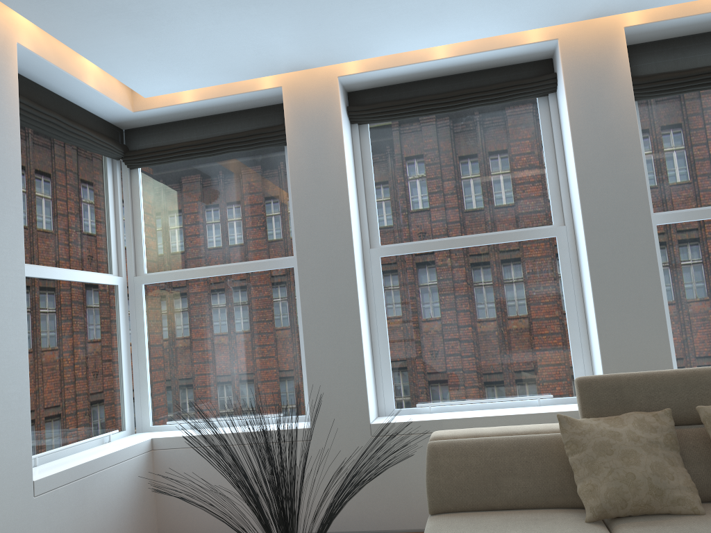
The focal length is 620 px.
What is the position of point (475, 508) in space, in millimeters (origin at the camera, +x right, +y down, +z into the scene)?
(561, 1127, 2869)

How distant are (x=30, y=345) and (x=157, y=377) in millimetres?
1130

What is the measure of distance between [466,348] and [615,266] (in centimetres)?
109

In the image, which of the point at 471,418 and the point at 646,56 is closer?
the point at 471,418

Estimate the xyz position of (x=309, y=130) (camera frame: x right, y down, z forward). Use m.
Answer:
(-0.31, -0.93, 4.20)

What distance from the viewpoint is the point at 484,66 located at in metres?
4.25

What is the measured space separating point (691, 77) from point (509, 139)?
3.89 ft

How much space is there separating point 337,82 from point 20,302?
238 centimetres

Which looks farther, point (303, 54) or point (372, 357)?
point (372, 357)

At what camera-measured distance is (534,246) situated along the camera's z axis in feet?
13.7

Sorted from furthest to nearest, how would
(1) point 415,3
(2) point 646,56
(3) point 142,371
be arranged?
(3) point 142,371 → (2) point 646,56 → (1) point 415,3

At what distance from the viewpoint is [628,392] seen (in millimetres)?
2972

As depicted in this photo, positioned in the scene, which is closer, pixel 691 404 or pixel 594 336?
pixel 691 404

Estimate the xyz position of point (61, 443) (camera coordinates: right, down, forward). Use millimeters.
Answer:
(-1821, 1099, 3814)

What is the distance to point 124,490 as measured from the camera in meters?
3.85

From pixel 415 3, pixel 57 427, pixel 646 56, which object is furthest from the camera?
pixel 646 56

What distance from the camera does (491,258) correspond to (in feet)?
13.8

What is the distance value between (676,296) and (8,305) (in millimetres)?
3904

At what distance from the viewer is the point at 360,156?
445 centimetres

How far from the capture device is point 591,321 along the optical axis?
12.8ft

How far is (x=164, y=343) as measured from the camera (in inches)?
182

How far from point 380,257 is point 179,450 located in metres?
1.90

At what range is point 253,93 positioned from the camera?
170 inches
